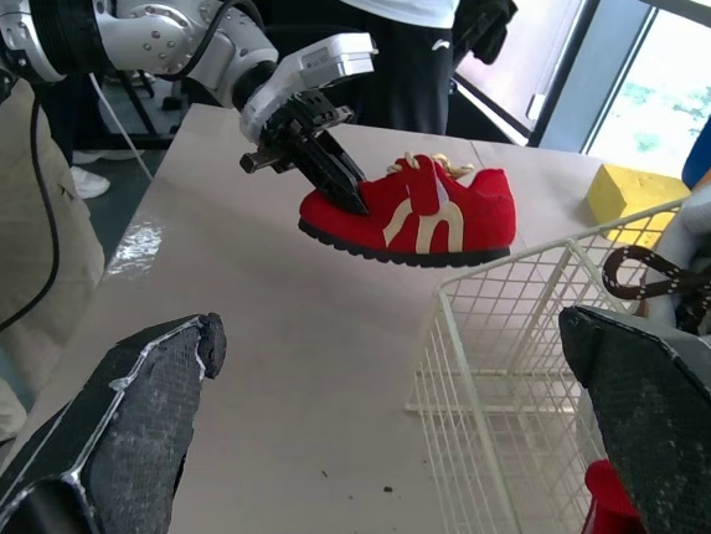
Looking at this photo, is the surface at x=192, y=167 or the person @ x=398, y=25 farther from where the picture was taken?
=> person @ x=398, y=25
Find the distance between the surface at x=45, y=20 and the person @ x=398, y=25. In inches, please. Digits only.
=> 27.8
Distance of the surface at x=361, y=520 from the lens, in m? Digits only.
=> 0.260
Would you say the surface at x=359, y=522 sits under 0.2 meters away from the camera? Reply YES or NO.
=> NO
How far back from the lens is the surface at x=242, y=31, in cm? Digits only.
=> 35.4
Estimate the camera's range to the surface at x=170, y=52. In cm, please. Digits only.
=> 34.5
